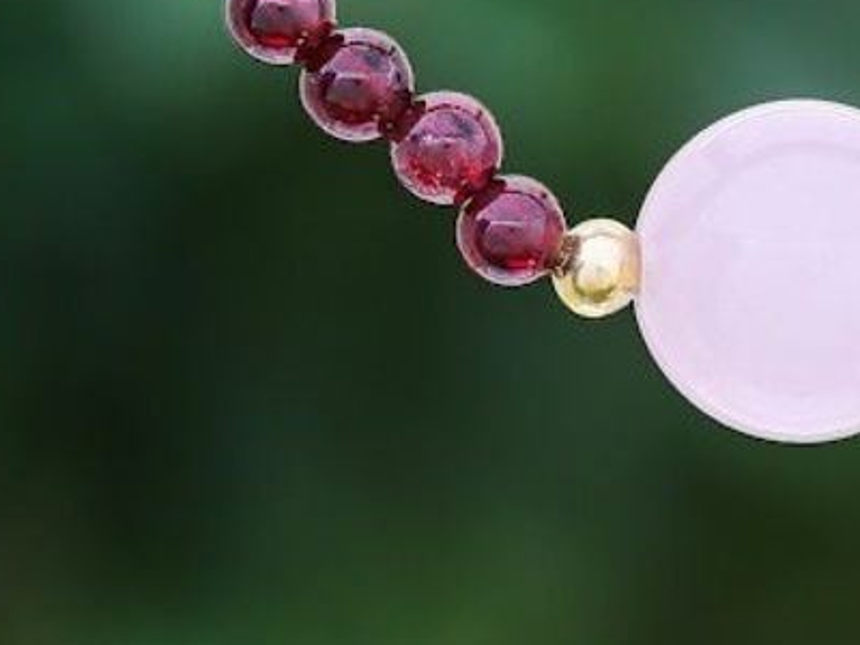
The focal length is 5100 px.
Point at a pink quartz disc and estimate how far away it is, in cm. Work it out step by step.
Location: (803, 269)
Opposite edges: (781, 441), (828, 102)
Apparent size = √((828 − 781)² + (441 − 102)²) = 342 px
Real size ≈ 1.2 cm
Distance from the camera = focal length × real size ÷ apparent size = 5100 × 1.2 ÷ 342 = 17.9 cm
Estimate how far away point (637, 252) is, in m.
0.18
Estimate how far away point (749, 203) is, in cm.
17.9
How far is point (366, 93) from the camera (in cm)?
18.1
